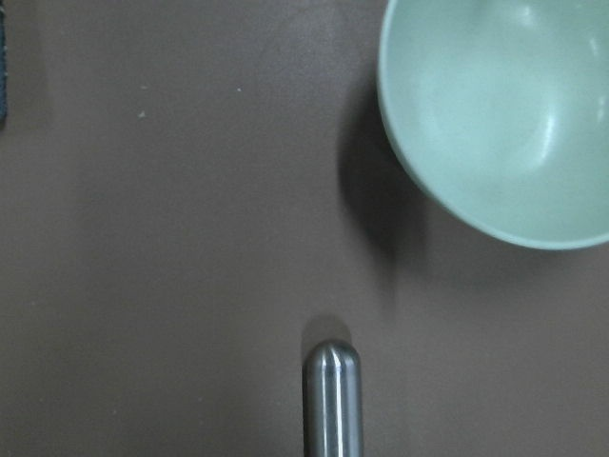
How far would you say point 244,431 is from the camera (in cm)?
21.1

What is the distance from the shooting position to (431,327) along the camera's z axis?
21.7cm

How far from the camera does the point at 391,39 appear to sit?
0.16m

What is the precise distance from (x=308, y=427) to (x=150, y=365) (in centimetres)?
7.9

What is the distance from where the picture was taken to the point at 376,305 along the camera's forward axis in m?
0.21

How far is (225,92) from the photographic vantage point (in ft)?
0.68

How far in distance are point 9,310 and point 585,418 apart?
0.939 ft

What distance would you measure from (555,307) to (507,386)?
0.05 metres

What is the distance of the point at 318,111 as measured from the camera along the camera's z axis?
0.21 metres

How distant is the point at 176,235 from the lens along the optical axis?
20.7 cm

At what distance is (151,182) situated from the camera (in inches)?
8.09

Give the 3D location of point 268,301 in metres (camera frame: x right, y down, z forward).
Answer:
(-0.018, 0.035, 0.210)

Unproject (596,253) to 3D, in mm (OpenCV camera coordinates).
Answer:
(147, 13, 222)

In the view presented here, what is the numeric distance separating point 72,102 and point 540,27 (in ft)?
0.73

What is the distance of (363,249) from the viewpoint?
213mm

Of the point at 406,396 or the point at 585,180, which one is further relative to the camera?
the point at 406,396

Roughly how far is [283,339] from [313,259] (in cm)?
4.1

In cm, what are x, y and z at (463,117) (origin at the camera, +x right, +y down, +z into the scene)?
(7.6, -5.3, 21.2)

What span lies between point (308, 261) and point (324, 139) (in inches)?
2.32
